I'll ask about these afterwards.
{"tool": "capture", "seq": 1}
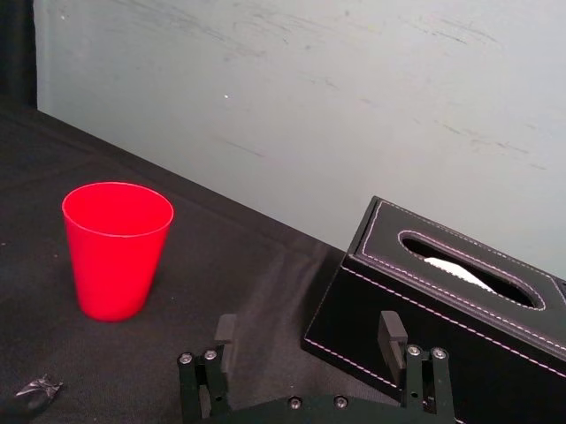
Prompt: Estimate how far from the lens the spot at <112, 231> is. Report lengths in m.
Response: 0.263 m.

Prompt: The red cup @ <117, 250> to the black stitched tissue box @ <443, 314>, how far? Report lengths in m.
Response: 0.202 m.

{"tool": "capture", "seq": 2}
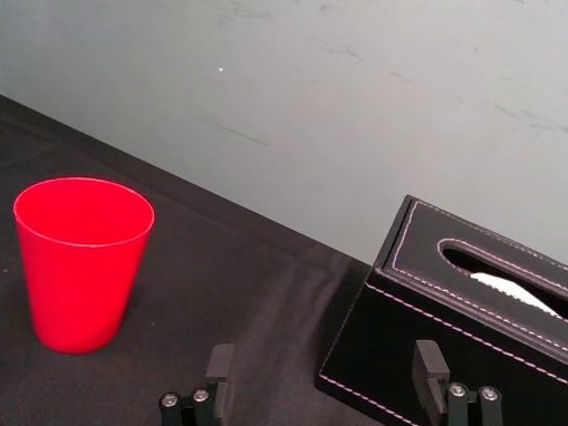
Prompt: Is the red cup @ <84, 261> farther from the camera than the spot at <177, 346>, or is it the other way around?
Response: The spot at <177, 346>.

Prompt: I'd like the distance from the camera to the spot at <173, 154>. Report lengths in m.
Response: 0.783 m.

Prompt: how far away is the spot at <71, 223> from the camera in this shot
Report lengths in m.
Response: 0.258 m.

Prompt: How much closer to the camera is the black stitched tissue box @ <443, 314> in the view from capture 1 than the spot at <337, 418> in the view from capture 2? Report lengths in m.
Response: 0.038 m.

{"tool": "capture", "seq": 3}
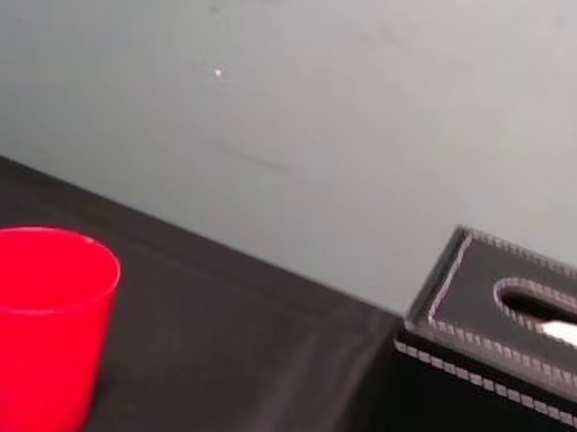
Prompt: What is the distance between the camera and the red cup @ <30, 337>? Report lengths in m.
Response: 0.225 m.

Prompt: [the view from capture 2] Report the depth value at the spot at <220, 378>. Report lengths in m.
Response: 0.158 m.

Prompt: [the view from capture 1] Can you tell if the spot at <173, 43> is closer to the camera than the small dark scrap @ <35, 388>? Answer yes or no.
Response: No.

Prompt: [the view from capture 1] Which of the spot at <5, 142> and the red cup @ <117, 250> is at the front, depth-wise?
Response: The red cup @ <117, 250>.

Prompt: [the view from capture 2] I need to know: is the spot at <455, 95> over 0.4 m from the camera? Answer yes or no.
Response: Yes.

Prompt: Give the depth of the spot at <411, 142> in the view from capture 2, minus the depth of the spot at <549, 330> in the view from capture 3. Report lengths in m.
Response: 0.353 m.

